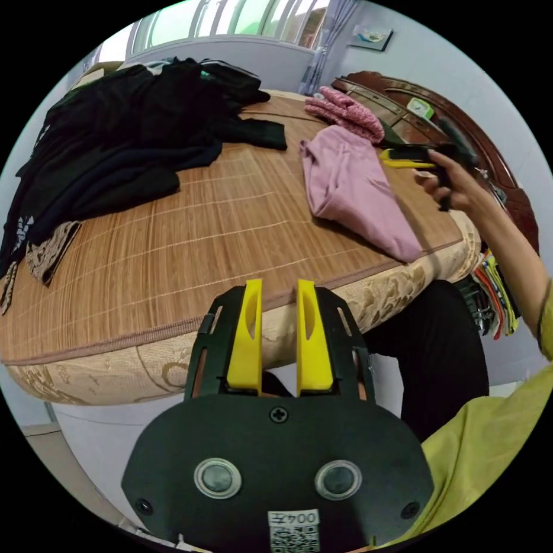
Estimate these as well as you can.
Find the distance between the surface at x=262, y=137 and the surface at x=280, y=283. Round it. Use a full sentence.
As the crow flies, the surface at x=262, y=137 to the surface at x=280, y=283 is 0.52 meters.

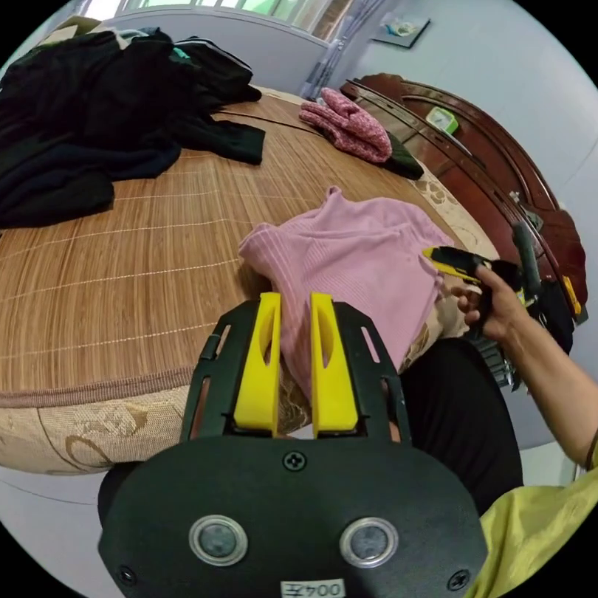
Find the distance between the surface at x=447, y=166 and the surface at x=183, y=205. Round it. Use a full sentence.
As the crow flies, the surface at x=447, y=166 to the surface at x=183, y=205 is 1.70 meters.

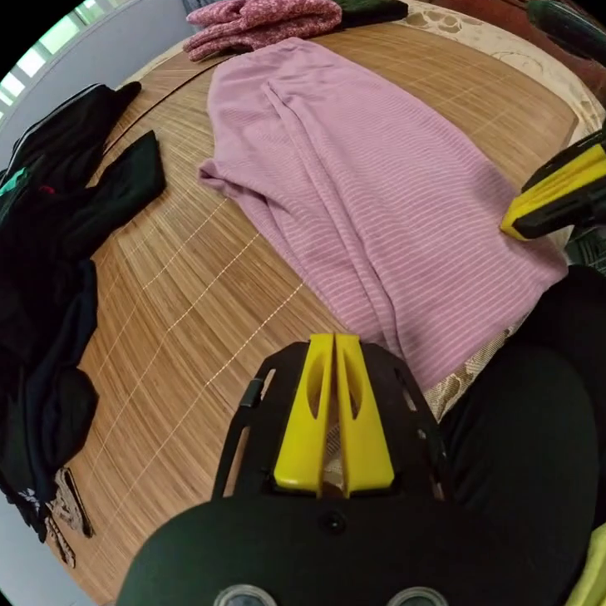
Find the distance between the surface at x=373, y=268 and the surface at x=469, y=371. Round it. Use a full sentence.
As the crow flies, the surface at x=373, y=268 to the surface at x=469, y=371 is 0.16 meters.

